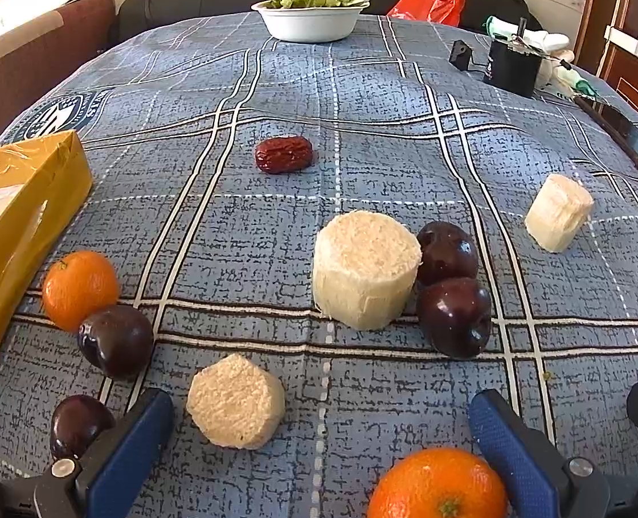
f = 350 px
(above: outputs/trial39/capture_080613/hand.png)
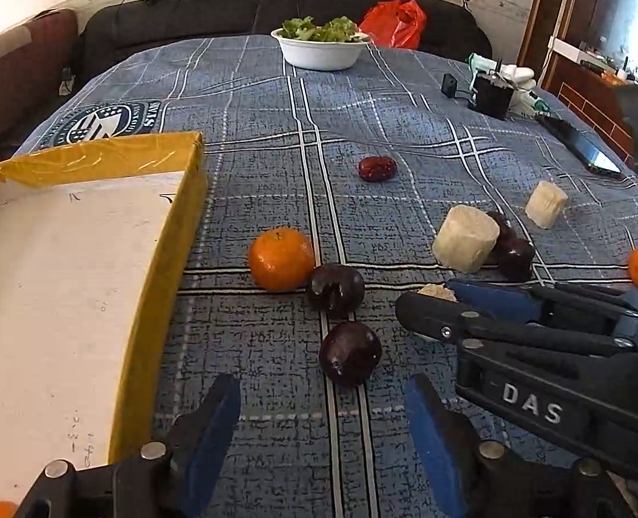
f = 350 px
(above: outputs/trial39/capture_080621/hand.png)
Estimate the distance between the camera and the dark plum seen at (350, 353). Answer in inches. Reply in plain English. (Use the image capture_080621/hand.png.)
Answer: Roughly 6 inches.
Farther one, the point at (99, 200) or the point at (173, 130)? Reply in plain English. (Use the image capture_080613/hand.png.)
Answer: The point at (173, 130) lies farther out.
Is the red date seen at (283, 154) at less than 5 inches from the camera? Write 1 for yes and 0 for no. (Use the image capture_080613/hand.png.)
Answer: 0
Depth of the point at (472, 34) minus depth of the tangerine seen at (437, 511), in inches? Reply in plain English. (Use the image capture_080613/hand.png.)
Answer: The gap is 15 inches.
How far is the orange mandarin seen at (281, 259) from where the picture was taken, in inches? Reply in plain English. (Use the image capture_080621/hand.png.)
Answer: Close to 7 inches.
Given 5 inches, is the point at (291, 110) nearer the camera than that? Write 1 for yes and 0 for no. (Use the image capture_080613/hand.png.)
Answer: 0
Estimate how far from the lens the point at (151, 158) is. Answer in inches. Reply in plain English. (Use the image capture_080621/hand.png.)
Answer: It's 9 inches away.
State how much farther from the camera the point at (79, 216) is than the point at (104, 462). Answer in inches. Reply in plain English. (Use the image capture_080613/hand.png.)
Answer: by 5 inches
